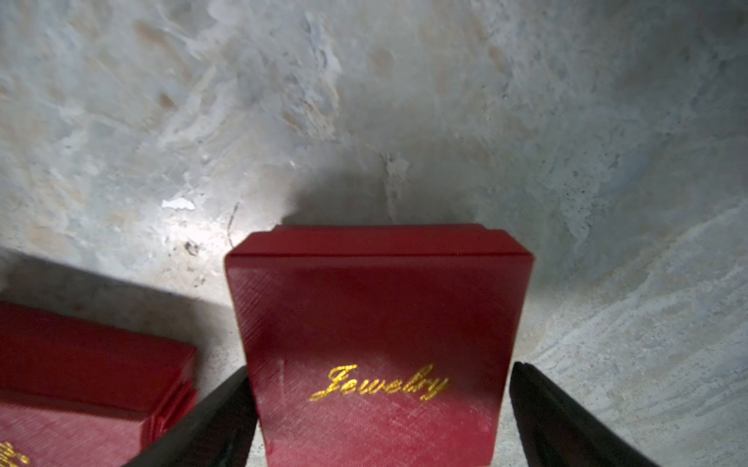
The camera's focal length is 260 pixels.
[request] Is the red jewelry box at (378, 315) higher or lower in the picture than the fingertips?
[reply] higher
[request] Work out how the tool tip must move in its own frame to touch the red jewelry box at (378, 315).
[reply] 0.00 m left, then 0.03 m up, then 0.01 m back
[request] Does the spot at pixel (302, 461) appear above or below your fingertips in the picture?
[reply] below
